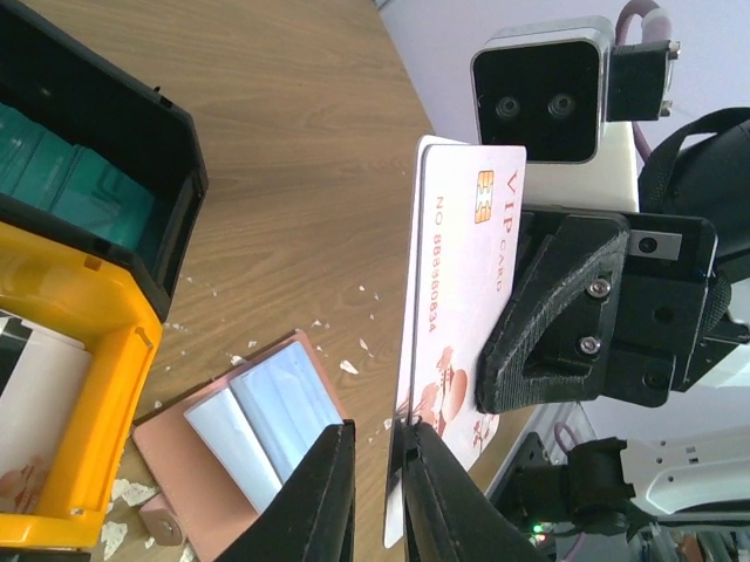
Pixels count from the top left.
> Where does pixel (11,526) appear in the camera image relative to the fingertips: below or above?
below
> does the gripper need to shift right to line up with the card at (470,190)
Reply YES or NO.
YES
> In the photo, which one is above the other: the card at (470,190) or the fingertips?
the card at (470,190)
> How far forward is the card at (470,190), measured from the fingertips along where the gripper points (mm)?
22
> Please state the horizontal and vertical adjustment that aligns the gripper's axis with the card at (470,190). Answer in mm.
right 19 and up 49
